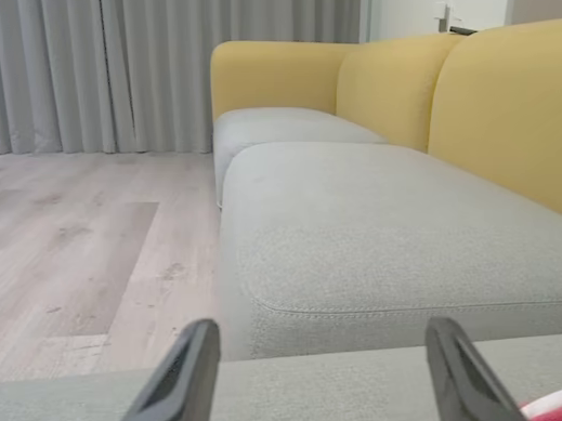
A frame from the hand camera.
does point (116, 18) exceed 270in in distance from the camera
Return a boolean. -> false
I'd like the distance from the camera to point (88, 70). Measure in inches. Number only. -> 136.8
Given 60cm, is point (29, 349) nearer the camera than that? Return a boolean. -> false
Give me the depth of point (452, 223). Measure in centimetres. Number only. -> 70.0
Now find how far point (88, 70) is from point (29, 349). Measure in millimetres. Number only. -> 2691
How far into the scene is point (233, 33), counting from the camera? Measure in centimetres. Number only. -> 353.8
